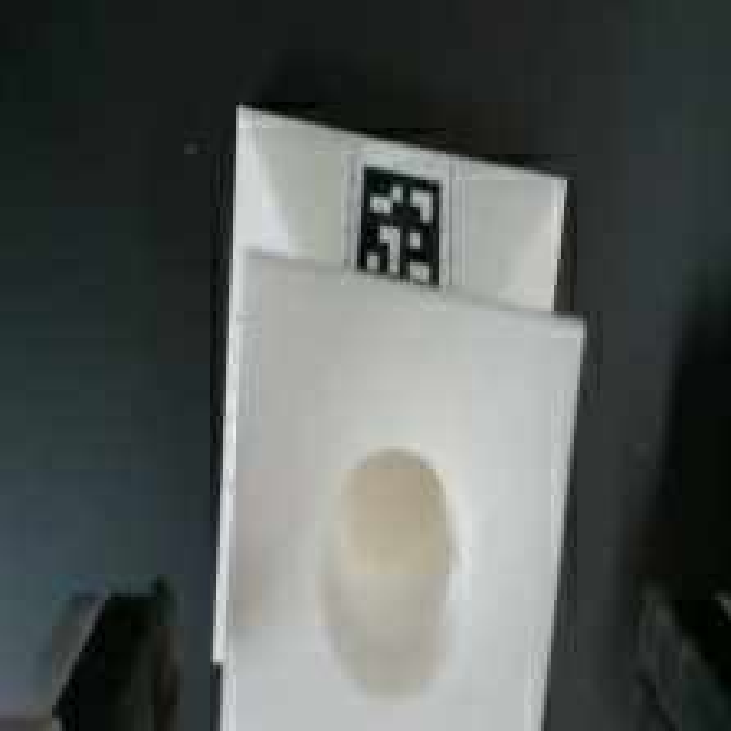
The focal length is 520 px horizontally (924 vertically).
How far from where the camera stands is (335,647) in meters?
0.089

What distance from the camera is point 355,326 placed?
84 millimetres

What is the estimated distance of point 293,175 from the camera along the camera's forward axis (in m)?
0.128

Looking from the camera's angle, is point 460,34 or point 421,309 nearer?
point 421,309

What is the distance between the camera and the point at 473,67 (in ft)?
0.466

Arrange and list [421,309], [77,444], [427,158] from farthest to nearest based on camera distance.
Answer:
[77,444] → [427,158] → [421,309]

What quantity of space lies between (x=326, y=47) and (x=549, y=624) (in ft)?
0.328

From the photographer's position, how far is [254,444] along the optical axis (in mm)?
85

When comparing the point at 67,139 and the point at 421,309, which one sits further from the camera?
the point at 67,139

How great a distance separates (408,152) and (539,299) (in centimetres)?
4.0

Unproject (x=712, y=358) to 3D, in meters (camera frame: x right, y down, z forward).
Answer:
(0.102, -0.001, 0.151)

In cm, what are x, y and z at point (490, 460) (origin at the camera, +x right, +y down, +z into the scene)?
(2.1, 0.9, 8.5)

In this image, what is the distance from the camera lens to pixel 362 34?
141mm

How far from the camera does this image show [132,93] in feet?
0.466

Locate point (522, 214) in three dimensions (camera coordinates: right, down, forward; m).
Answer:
(0.040, -0.021, 0.130)

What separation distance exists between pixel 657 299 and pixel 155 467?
0.148 m

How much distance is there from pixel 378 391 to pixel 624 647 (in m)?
0.118

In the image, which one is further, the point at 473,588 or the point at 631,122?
the point at 631,122

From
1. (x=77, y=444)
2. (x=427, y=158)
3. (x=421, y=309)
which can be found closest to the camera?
(x=421, y=309)

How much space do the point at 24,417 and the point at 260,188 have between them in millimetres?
83

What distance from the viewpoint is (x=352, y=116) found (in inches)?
5.63

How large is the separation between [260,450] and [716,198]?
0.136 metres

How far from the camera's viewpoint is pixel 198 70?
14.2 centimetres
